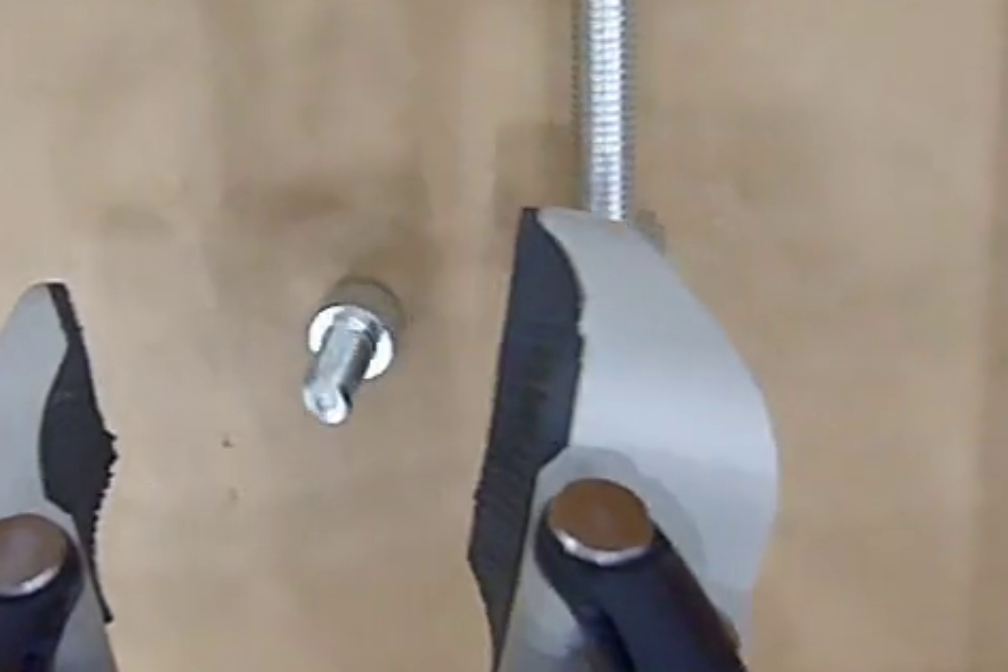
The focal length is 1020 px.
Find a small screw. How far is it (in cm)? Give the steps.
Location: (349, 330)
Opposite edges: (306, 408), (386, 288)
Apparent size = √((386 − 306)² + (408 − 288)²) = 144 px
Real size ≈ 2.1 cm
Depth = focal length × real size / apparent size = 1020 × 2.1 / 144 = 14.9 cm
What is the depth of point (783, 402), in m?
0.14
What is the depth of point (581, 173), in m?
0.13
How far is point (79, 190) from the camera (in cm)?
14.9
